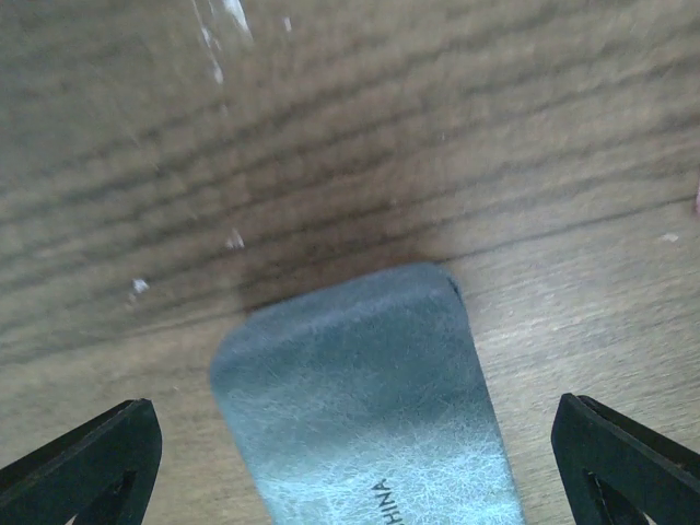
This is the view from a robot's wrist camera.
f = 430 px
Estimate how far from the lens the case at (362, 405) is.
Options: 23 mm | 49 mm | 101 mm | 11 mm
101 mm

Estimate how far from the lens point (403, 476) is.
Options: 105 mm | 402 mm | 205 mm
105 mm

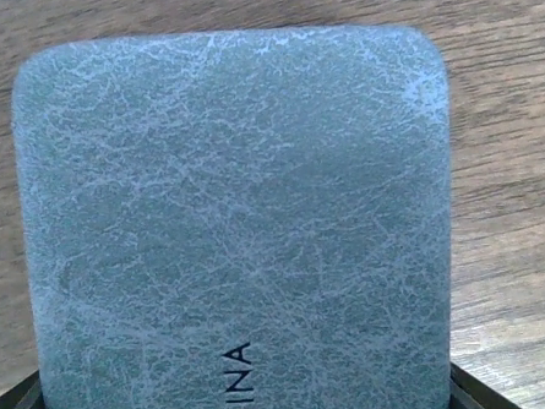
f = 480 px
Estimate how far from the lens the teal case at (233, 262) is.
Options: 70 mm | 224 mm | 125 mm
70 mm

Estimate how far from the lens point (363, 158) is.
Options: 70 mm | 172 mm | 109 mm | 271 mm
70 mm

